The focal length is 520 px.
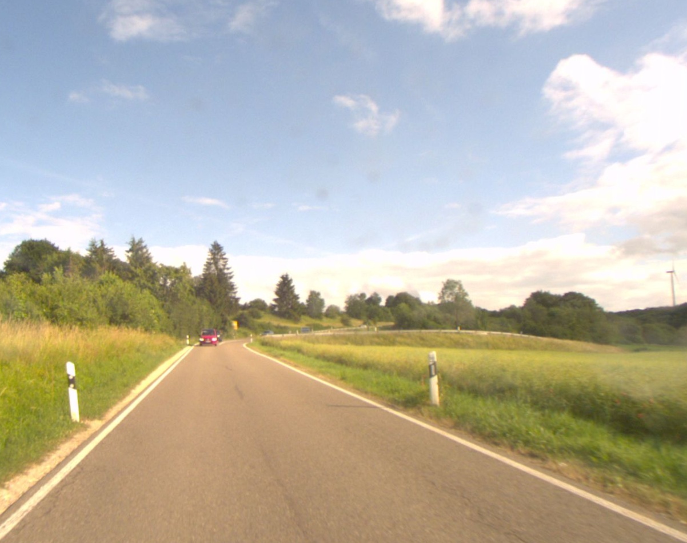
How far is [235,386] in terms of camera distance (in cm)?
1465

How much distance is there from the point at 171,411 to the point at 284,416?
2483 mm

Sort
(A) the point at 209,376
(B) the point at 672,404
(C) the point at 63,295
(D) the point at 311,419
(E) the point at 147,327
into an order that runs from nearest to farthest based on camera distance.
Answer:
(B) the point at 672,404, (D) the point at 311,419, (A) the point at 209,376, (C) the point at 63,295, (E) the point at 147,327

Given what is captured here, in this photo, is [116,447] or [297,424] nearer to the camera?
[116,447]

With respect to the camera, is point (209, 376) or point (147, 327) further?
point (147, 327)

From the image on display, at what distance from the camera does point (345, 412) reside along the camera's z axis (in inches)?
402

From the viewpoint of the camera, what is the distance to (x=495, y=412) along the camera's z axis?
9.55 m

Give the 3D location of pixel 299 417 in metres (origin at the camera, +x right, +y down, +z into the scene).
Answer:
(-0.85, 2.70, 9.59)

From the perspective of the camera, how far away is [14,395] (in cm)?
869

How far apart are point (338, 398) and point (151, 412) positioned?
14.5 ft

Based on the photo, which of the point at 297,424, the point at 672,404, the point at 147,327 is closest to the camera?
the point at 672,404

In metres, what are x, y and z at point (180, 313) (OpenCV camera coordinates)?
(-17.49, 4.28, 53.25)

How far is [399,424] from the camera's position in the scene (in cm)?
899

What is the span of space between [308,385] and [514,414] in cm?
711

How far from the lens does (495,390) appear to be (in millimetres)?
10952

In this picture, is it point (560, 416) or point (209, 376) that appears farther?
point (209, 376)

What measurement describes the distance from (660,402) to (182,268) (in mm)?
50308

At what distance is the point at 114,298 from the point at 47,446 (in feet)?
84.3

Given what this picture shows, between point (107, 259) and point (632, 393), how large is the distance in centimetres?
5864

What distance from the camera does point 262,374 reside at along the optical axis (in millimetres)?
18635

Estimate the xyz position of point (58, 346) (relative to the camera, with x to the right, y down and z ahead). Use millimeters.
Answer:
(-8493, 2126, 13895)

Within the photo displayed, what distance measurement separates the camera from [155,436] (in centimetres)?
767

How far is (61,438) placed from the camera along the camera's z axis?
703 cm
